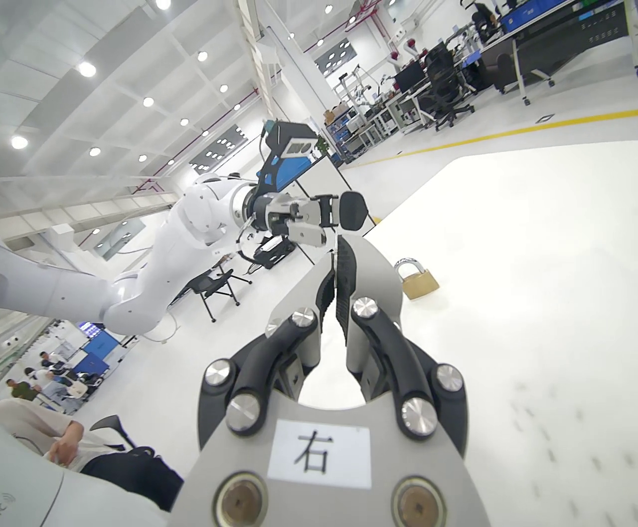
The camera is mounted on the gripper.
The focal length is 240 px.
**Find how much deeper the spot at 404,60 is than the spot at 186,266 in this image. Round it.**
approx. 16 feet

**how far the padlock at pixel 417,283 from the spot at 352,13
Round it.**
approx. 25 feet

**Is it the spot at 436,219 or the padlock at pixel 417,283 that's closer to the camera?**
the padlock at pixel 417,283

